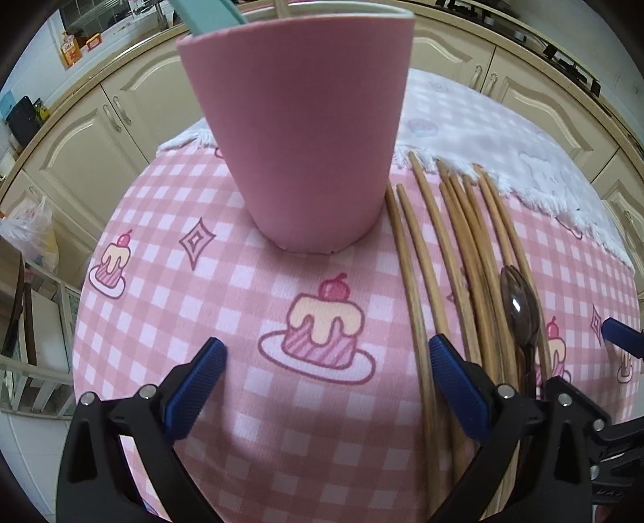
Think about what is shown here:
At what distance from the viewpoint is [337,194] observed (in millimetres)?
93

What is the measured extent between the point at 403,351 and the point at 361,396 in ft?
0.096

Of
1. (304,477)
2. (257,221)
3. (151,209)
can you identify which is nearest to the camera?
(304,477)

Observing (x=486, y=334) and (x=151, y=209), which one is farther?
(x=151, y=209)

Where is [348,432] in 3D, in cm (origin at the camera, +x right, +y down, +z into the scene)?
(1.1, 7.4, 9.5)

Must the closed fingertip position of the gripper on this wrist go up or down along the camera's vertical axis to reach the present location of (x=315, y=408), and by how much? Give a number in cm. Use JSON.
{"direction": "down", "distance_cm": 2.8}

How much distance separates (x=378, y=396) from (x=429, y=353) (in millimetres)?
32

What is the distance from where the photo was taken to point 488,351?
0.100 metres

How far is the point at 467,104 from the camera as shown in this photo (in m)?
0.196

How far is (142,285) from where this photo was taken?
0.411 feet

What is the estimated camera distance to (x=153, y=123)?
0.660m

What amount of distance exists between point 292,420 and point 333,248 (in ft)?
0.286

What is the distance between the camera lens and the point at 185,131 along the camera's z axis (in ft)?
0.613

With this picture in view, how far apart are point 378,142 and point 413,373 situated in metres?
0.101

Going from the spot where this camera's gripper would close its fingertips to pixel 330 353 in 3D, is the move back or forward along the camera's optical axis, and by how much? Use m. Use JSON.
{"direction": "back", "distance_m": 0.020}

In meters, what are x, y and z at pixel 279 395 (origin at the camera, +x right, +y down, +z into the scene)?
(-0.021, 0.058, 0.103)

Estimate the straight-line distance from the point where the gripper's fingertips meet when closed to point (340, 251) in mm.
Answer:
45

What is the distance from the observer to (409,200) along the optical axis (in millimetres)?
142

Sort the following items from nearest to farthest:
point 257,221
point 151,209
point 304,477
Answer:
point 304,477, point 257,221, point 151,209

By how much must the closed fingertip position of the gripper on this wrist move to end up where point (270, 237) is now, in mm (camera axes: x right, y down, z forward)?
(-29, -52, 0)

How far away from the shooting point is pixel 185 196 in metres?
0.152

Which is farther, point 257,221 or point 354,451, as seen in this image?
point 257,221

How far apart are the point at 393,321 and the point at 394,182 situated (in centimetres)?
9.0

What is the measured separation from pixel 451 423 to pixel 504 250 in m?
0.106

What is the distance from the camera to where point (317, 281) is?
4.91 inches

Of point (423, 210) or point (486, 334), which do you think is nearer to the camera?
point (486, 334)

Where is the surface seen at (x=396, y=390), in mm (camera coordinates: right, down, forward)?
(33, 56, 102)
